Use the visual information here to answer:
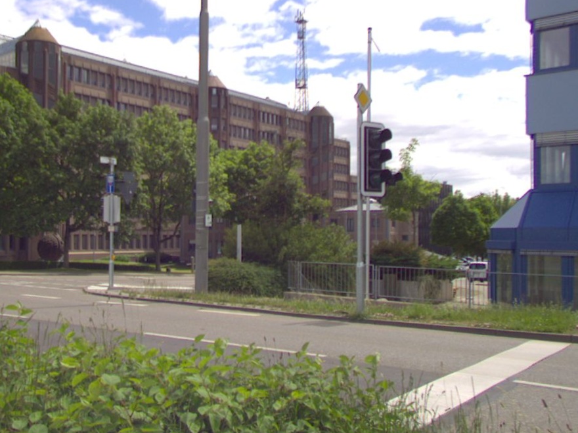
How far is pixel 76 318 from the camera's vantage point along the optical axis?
11.5m

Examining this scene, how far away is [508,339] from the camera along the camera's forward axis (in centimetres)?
996

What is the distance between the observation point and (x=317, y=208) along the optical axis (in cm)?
2564

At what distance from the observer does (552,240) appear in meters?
21.5

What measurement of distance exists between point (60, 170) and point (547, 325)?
116 ft

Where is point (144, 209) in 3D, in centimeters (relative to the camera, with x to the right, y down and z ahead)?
(-933, -43, 4120)

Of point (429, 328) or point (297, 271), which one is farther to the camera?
point (297, 271)

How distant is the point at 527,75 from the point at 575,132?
234 centimetres

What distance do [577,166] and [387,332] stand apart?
1423cm

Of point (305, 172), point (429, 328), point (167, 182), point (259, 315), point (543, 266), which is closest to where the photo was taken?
point (429, 328)

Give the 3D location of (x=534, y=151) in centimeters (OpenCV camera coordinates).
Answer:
(776, -203, 2314)

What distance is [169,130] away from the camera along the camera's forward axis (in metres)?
46.8

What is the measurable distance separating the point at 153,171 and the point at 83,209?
7810 mm

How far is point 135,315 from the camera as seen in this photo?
12216 millimetres

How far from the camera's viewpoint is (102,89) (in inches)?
2942

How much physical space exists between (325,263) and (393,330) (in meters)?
8.94

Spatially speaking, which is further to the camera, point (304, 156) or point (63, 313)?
point (304, 156)

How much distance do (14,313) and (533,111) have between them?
1775 centimetres

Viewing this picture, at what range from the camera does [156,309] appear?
44.5 ft

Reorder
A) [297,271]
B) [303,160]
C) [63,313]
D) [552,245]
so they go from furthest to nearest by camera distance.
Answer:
[303,160] → [297,271] → [552,245] → [63,313]

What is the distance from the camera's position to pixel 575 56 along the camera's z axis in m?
22.6

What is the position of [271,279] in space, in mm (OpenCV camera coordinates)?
(-643, 2046, 21896)
